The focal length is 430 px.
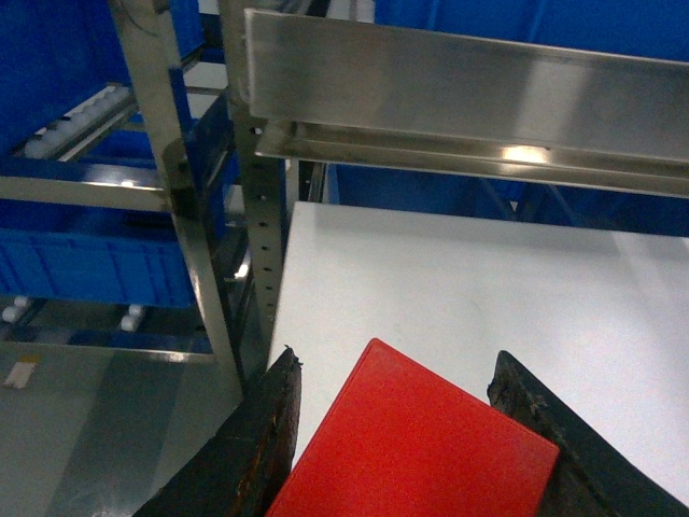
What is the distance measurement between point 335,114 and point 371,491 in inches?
11.35

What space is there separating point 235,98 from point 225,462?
0.440 meters

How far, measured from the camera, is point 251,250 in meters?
0.656

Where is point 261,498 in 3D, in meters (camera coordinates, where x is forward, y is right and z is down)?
(0.066, -0.014, 0.036)

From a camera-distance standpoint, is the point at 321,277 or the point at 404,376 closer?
the point at 404,376

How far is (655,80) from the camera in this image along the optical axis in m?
0.292

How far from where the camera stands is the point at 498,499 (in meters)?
0.066

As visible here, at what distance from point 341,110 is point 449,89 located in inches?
2.99

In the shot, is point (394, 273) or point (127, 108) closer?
point (394, 273)

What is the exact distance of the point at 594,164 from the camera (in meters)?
0.355

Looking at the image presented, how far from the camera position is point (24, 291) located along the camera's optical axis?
850mm

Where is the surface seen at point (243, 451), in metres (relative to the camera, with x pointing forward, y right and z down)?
(0.065, -0.016, 0.028)

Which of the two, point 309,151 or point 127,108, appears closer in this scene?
point 309,151

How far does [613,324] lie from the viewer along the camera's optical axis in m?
0.376

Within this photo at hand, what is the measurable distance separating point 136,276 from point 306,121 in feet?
2.091

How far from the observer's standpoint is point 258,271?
0.696 m

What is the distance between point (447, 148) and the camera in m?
0.346

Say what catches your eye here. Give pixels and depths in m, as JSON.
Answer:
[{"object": "red block", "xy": [420, 441], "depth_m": 0.069}]
